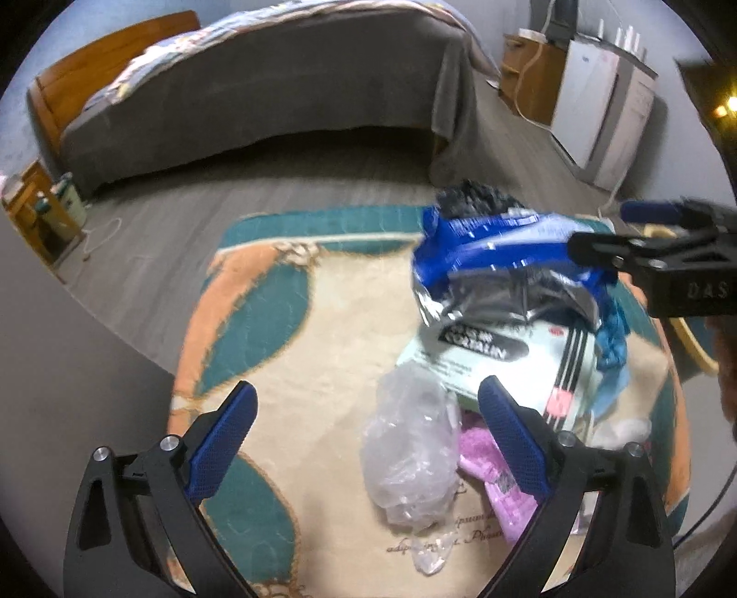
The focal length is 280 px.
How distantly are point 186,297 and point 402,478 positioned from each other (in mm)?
600

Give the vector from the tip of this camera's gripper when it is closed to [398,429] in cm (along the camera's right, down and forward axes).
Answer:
(1.5, 2.9, 0.3)

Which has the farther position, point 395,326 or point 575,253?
point 395,326

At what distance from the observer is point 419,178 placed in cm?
72.9

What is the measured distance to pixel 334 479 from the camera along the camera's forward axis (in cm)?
16.2

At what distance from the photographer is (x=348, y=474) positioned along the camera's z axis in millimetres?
164

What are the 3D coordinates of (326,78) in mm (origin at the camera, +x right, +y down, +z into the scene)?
(-109, -566, 541)

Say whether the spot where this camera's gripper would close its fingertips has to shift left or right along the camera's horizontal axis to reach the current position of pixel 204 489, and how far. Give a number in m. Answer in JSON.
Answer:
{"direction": "left", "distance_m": 0.048}

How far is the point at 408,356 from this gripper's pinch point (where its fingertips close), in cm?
6.8

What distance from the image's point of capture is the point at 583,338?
0.15 metres

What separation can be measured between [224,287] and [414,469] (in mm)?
222

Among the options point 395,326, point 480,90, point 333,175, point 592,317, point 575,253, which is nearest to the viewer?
point 575,253

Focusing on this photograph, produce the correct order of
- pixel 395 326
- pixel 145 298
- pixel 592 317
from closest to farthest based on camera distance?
pixel 592 317 → pixel 395 326 → pixel 145 298

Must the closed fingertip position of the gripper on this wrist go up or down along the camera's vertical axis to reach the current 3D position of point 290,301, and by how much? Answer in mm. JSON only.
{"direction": "up", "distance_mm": 37}

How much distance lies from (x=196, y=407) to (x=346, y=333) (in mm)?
138

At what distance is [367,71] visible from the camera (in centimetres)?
51.5

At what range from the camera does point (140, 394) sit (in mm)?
197

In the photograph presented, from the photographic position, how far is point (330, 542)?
136 millimetres

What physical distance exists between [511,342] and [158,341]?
0.63 metres

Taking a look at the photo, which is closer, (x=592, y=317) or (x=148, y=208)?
(x=592, y=317)

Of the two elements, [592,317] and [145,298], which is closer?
[592,317]

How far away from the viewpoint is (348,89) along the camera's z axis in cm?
56.0

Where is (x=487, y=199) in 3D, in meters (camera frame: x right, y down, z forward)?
(0.114, -0.101, 0.246)

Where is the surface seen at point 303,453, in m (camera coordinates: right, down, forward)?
(-0.045, 0.102, 0.172)

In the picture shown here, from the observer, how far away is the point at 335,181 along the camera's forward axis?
2.384 ft

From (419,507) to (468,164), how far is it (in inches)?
35.74

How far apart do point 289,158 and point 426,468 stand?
3.062 feet
